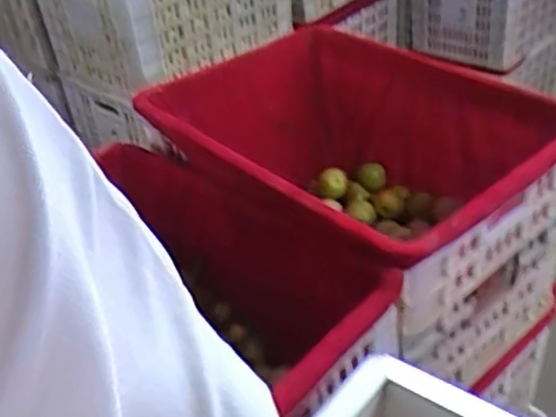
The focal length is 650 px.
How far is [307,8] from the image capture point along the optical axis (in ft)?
6.006

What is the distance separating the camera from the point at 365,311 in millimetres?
520

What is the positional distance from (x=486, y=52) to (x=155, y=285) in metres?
1.950

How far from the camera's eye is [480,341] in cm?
74.2

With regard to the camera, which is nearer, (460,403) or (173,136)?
(460,403)

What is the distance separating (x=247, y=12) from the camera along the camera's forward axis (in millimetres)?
1471

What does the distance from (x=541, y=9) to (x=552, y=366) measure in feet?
3.562

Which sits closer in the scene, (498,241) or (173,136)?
(498,241)

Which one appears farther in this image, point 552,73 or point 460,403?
point 552,73

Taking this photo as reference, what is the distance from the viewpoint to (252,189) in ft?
2.165

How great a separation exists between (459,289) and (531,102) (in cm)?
23.3

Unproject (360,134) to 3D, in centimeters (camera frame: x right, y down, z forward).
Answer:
(12.3, -11.1, 96.3)

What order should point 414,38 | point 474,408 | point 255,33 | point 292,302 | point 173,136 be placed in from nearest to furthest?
point 474,408 < point 292,302 < point 173,136 < point 255,33 < point 414,38

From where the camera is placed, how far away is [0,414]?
17.6 centimetres

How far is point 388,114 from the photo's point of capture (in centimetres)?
89.8

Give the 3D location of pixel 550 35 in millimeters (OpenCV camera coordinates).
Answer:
(907, -577, 2120)

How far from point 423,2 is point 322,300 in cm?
145.5

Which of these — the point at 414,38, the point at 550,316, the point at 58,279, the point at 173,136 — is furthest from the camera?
the point at 414,38

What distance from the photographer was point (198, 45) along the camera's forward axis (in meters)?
1.436

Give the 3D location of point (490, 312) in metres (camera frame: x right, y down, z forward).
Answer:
(0.242, 0.119, 0.732)

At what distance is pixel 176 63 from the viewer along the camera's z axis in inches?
55.11

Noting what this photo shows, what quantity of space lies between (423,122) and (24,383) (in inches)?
29.63

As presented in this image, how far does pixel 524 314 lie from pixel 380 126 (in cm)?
32.3
